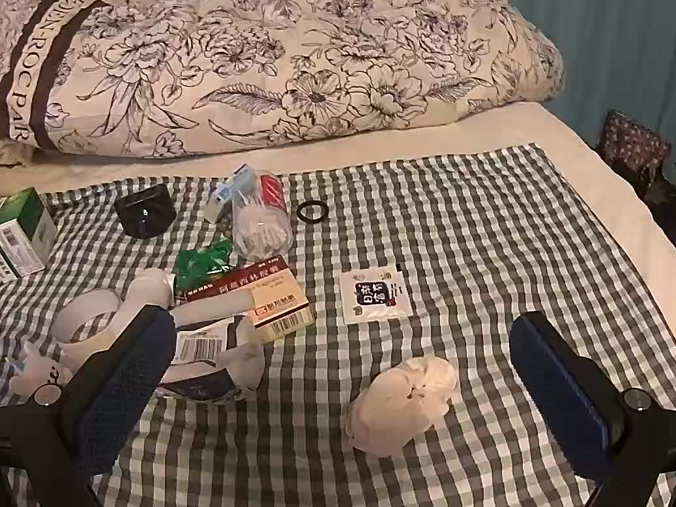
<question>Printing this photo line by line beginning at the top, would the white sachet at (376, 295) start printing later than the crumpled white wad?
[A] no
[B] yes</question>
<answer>A</answer>
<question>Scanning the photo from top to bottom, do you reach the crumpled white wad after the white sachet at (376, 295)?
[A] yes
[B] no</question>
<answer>A</answer>
